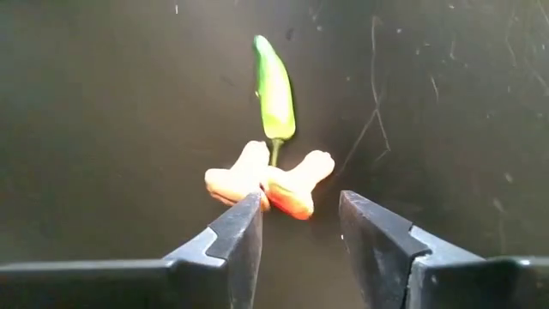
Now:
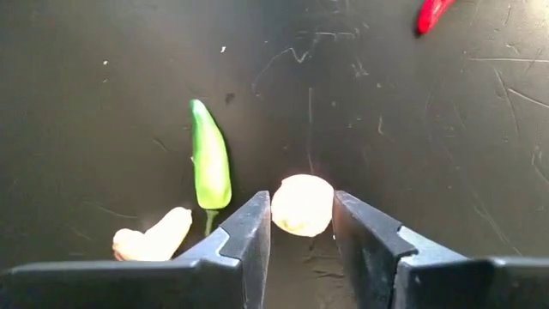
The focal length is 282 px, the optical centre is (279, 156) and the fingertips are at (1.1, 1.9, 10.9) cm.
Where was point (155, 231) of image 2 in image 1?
[238, 166]
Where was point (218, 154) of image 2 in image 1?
[282, 84]
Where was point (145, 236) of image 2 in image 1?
[231, 172]
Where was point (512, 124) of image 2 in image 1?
out of view
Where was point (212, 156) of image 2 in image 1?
[276, 85]
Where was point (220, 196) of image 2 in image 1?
[285, 126]
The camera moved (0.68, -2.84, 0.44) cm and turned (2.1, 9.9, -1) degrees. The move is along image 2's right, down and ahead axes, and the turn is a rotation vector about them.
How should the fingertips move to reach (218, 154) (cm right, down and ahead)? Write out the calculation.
Same point in image 1: (282, 84)
Lens distortion: small
Corrected for the turn = (282, 84) rotated by (-2.1, -9.9, 1) degrees = (234, 94)
Disparity in y = 94 − 154 = -60 px
Pixels from centre = 94 − 156 = -62 px
Depth = (focal length × move down − pixels from centre × move ahead) / disparity = (282 × (-2.84) − (-62) × 0.44) / (-60) = (-800.88 − (-27.28)) / (-60) = -773.6 / (-60) = 12.9 cm
Right of the camera = (x − centre x) × depth / focal length = (218 − 279) × 12.9 / 282 = -2.8 cm
Down from the camera = (y − centre y) × depth / focal length = (154 − 156) × 12.9 / 282 = -0.1 cm
From the fingertips = (right, down, depth) − fingertips = (-2.8, -0.1, 12.9) − (1.1, 1.9, 10.9) = (-3.9, -2.0, 2.0) cm
Between the fingers? no
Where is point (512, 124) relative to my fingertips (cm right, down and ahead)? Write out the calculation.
Same point in image 1: out of view, so can't triangulate
Depth by eye ≈ 14.4 cm
Right of the camera ≈ 12.1 cm
Down from the camera ≈ -1.7 cm
From the fingertips = (right, down, depth) − fingertips = (12.1, -1.7, 14.4) − (1.1, 1.9, 10.9) = (11.0, -3.6, 3.5) cm
Between the fingers? no
